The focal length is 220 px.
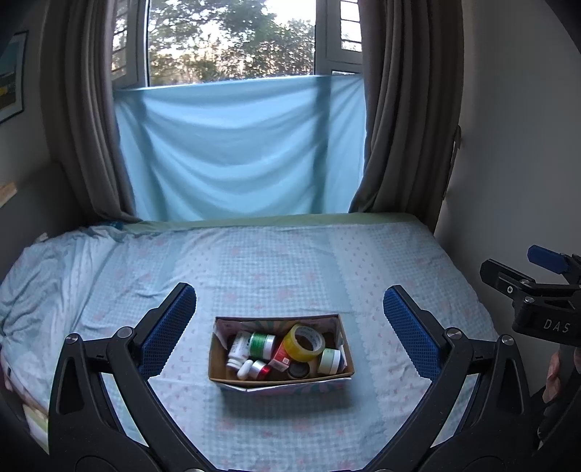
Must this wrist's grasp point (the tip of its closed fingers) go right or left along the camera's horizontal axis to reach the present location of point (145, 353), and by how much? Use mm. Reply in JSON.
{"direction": "left", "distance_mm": 53}

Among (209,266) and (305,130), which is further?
(305,130)

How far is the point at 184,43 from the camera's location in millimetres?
682

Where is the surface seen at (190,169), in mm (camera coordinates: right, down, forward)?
(-492, -261, 1001)

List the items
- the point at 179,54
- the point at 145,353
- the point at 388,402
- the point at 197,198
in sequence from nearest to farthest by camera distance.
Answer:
the point at 145,353
the point at 388,402
the point at 179,54
the point at 197,198

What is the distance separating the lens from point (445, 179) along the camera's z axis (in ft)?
2.805

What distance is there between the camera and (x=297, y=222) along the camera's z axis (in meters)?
0.915

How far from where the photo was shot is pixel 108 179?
2.486ft

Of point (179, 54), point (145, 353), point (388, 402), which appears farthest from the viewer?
point (179, 54)

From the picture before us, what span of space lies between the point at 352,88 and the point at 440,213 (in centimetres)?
74.8

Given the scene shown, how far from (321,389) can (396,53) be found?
1.051 metres

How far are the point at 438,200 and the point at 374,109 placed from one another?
54.0 cm

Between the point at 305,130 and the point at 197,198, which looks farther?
the point at 197,198

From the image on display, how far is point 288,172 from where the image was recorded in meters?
1.062

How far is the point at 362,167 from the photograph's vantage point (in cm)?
108.2

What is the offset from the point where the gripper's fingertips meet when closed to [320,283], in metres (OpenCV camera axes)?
(0.091, 0.154, 0.540)

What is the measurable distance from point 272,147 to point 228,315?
0.738 metres

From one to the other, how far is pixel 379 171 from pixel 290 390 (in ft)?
2.775

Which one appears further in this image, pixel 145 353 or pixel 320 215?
pixel 320 215

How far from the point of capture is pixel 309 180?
109.8 cm

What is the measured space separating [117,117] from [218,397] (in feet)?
3.998

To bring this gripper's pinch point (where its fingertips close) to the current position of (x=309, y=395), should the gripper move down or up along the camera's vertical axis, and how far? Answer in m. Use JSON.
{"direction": "down", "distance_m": 0.358}

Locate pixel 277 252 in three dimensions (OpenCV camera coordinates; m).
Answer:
(-0.047, 0.106, 0.781)

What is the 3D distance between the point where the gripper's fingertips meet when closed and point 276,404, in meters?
0.446

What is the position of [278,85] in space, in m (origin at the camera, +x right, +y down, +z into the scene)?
(-0.054, -0.583, 0.829)

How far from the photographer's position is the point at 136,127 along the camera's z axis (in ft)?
2.739

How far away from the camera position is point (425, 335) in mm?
67
